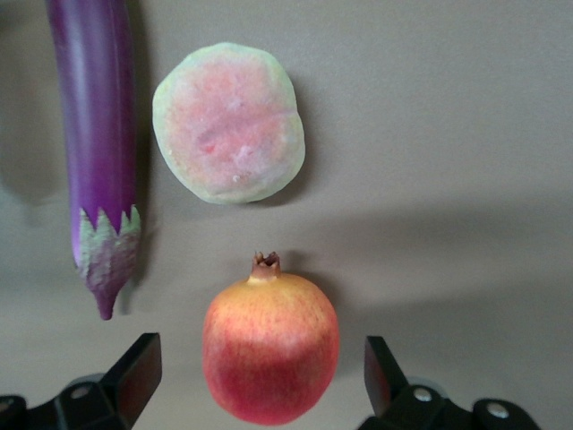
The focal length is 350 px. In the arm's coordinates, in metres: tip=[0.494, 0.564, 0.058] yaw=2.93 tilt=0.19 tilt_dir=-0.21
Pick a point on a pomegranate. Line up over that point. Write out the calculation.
Pomegranate: pixel (270, 348)
Going straight down, the gripper lands at: (266, 342)
Gap right in the image ≈ 0.003 m
Gap up in the image ≈ 0.000 m
Image right, in the arm's axes = (cos(yaw), sin(yaw)) = (cos(2.93), sin(2.93)) = (-0.978, 0.210)
Image up, in the arm's axes = (-sin(yaw), cos(yaw)) = (-0.210, -0.978)
Move = gap right × image right + gap up × image up = 0.003 × (-0.978, 0.210) + 0.000 × (-0.210, -0.978) = (-0.003, 0.001) m
Goal = tip + move = (0.494, 0.564) + (-0.003, 0.001) = (0.491, 0.565) m
Length of the move = √((-0.003)² + 0.001²) = 0.003 m
Already lined up (within 0.02 m)? 0.003 < 0.02, so yes
